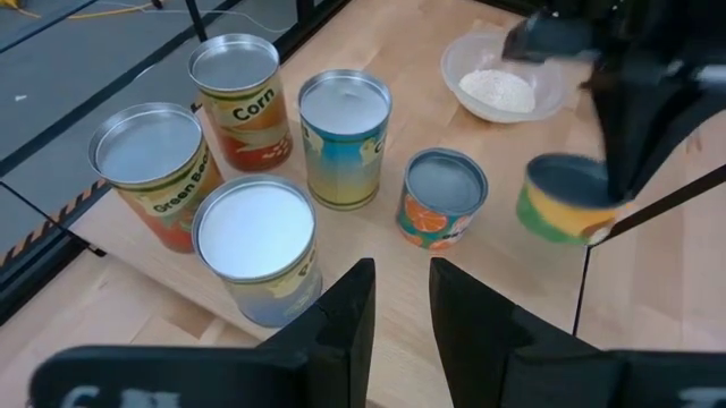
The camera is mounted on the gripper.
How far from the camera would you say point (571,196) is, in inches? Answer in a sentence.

Looking through the camera, point (571,196) is about 9.7 inches away.

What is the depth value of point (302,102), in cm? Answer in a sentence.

In camera coordinates, point (302,102) has a depth of 26.2 centimetres.

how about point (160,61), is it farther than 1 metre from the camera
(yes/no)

Yes.

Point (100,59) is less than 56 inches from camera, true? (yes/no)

No.

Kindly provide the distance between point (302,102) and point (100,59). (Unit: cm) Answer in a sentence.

A straight line from point (302,102) to point (100,59) would be 208.9 centimetres long.

